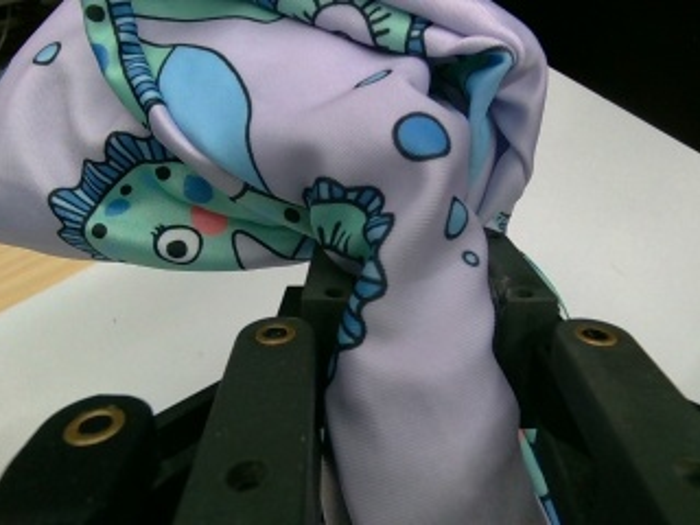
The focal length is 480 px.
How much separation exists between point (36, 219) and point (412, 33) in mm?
88

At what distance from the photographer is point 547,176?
42.2 centimetres

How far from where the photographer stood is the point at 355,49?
0.09 metres

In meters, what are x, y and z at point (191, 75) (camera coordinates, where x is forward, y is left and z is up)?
(0.092, 0.030, 0.036)

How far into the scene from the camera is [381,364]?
76 mm

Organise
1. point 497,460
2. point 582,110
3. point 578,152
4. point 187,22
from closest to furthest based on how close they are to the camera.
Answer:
point 497,460
point 187,22
point 578,152
point 582,110

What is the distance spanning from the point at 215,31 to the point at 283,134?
0.03 metres

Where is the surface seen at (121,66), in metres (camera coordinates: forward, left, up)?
(0.093, 0.044, 0.037)

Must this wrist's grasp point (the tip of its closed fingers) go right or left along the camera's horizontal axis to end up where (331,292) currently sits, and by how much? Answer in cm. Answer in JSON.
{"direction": "left", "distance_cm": 2.0}

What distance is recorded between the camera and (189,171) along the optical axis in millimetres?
101

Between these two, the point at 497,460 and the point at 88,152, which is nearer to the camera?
the point at 497,460

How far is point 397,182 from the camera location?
0.261 feet

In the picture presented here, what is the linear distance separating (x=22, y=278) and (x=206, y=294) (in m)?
0.13

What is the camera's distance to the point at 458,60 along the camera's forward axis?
89 millimetres

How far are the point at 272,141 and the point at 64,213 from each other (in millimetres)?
51

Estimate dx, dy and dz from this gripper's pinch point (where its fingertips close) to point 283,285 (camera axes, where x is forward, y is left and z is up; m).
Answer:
(0.232, 0.063, -0.014)

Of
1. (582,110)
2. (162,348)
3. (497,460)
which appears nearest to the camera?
(497,460)

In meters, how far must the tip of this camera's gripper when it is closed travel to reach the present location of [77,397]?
0.27

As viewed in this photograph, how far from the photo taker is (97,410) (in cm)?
6.4

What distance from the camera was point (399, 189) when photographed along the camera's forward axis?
8.0 cm

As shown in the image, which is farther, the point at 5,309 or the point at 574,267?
the point at 574,267

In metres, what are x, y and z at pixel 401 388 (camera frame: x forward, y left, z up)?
(0.074, -0.008, -0.020)

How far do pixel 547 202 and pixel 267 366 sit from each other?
1.271 ft

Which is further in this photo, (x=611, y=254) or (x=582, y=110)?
(x=582, y=110)

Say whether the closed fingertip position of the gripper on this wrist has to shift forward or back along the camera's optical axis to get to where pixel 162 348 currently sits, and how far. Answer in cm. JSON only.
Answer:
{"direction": "forward", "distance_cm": 20.1}

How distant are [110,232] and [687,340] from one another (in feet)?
1.23

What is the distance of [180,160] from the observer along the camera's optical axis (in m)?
0.10
